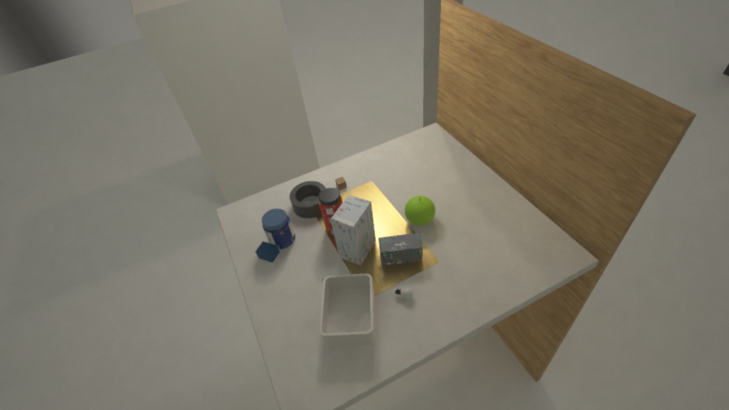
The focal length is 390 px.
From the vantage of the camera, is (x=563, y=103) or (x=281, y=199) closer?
(x=563, y=103)

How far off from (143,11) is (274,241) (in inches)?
47.15

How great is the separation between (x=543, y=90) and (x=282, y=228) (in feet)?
2.368

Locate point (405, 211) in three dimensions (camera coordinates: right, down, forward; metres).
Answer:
(0.112, 0.019, 1.072)

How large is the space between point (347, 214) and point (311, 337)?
0.293m

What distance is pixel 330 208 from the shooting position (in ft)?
3.342

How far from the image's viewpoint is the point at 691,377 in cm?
148.8

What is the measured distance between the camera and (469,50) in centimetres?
111.0

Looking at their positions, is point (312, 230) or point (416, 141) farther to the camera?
point (416, 141)

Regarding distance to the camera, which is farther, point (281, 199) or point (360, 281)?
point (281, 199)

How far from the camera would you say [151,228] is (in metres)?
2.325

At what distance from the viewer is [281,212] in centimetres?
104.8

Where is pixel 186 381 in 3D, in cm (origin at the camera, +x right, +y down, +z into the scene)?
(-75.1, 74.8, 166.9)

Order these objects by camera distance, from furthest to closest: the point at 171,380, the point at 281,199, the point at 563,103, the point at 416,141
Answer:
the point at 171,380
the point at 416,141
the point at 281,199
the point at 563,103

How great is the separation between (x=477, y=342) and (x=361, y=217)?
1.028 metres

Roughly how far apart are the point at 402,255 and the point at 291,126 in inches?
56.51

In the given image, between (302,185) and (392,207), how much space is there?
0.279 metres

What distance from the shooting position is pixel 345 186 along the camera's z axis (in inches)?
48.29

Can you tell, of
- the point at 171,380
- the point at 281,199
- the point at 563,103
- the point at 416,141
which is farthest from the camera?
the point at 171,380

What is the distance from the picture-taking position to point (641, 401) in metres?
1.449

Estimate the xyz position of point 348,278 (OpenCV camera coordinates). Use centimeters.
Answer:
(-3.8, 17.5, 94.0)

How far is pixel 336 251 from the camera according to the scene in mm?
1061

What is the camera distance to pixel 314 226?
1132 mm
